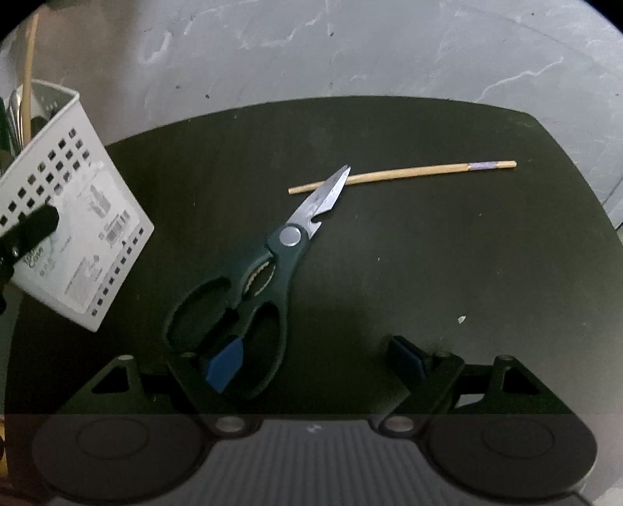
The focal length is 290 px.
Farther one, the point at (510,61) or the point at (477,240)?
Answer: The point at (510,61).
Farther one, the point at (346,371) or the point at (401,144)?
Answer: The point at (401,144).
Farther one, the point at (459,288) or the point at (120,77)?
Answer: The point at (120,77).
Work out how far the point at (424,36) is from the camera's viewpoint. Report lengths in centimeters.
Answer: 24.2 cm.
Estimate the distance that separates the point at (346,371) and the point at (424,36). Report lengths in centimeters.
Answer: 36.6 cm.
